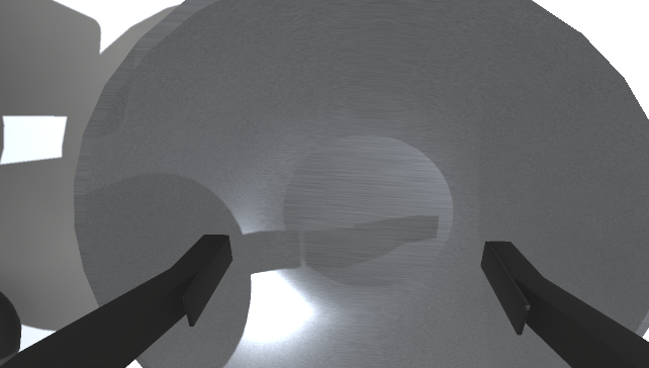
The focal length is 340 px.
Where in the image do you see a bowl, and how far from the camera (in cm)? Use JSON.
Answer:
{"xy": [379, 174], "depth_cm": 14.0}

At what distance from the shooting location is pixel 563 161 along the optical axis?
104 millimetres

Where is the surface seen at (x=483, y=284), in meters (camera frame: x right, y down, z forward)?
(0.070, 0.044, 0.142)

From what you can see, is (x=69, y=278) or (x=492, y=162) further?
(x=69, y=278)

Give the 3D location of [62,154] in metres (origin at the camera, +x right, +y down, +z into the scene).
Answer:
(-0.112, -0.013, 0.161)

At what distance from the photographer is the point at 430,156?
13.5 centimetres

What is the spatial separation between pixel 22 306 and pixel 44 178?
3.36 inches

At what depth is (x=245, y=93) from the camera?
11.7 cm

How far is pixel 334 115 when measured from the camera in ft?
0.436

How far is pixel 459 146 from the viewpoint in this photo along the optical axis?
0.129m

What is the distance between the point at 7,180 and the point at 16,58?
0.057m

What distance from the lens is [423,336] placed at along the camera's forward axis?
6.03 inches

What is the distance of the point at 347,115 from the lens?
0.434 ft

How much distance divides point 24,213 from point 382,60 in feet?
0.592

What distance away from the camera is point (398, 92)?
121mm

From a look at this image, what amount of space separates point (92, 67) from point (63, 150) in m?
0.041
